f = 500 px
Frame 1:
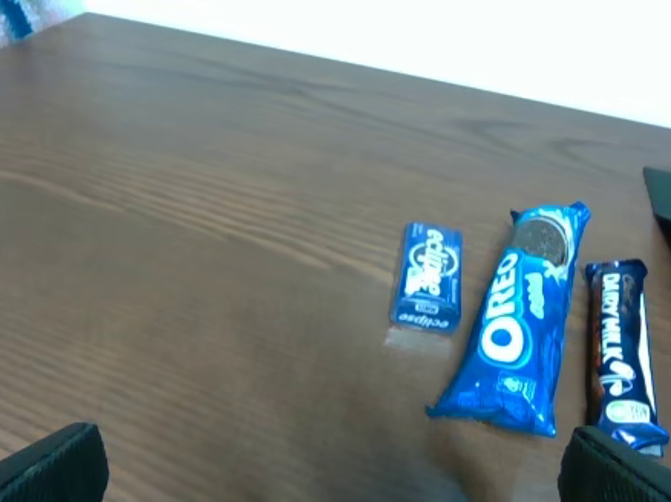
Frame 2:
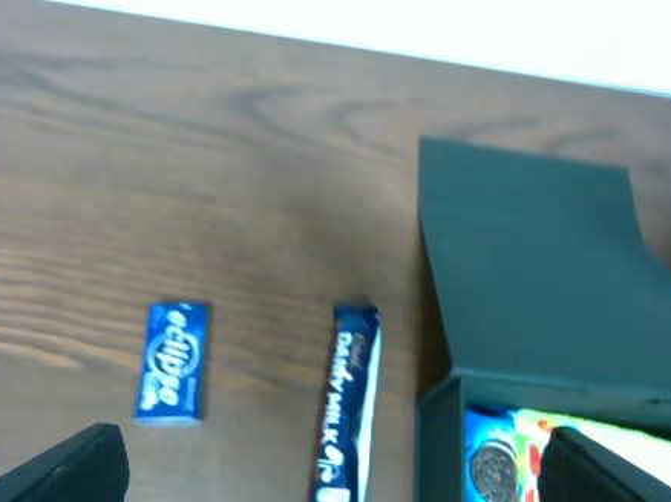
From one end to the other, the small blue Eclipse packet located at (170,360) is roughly 7.8 cm.
